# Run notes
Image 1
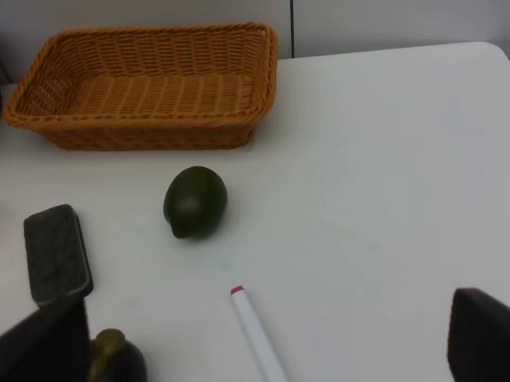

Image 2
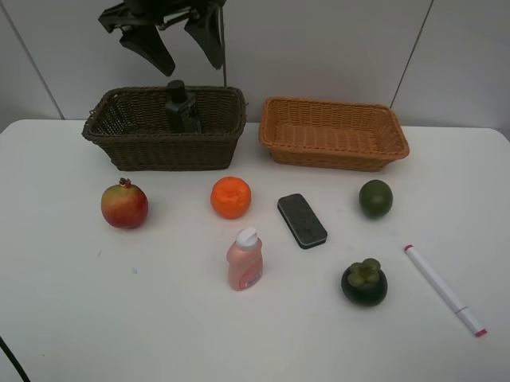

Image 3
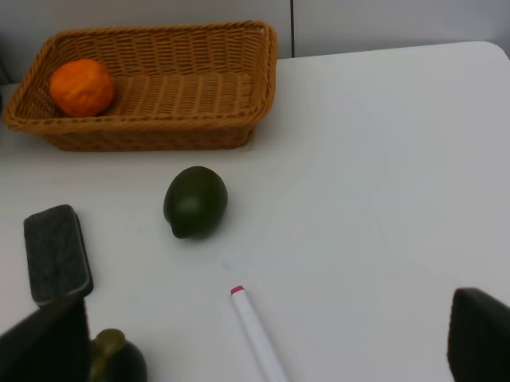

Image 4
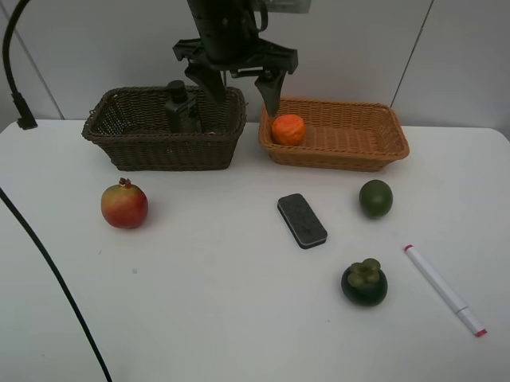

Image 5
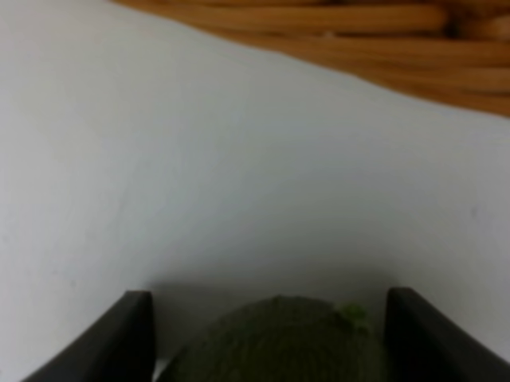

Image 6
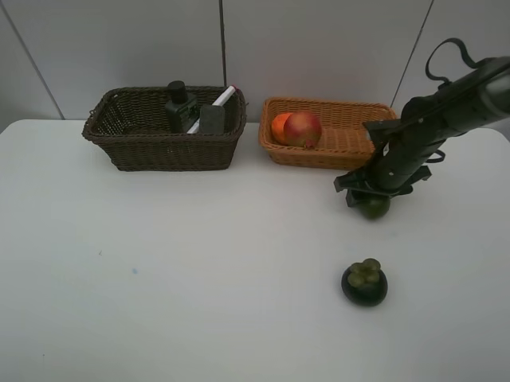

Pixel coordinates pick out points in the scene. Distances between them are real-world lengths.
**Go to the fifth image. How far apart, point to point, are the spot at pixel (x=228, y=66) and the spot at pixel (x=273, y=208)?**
That's roughly 3.8 cm.

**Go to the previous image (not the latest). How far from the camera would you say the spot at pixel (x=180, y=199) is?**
The depth is 12.4 cm.

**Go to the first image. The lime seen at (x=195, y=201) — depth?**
It's roughly 43.8 cm from the lens.

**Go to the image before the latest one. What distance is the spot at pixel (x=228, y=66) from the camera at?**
12.2 cm.

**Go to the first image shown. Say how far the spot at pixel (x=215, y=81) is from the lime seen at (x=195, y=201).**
roughly 26.5 cm

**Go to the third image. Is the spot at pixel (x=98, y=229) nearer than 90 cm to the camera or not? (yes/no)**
yes

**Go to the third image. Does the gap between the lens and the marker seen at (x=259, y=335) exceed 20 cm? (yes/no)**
yes

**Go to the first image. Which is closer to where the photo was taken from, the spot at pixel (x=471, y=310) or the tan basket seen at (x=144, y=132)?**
The spot at pixel (x=471, y=310) is closer.

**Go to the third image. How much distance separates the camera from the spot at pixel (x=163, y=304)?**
It's about 42.4 cm away.

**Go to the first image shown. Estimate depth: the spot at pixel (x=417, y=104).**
I'd say 59.0 cm.

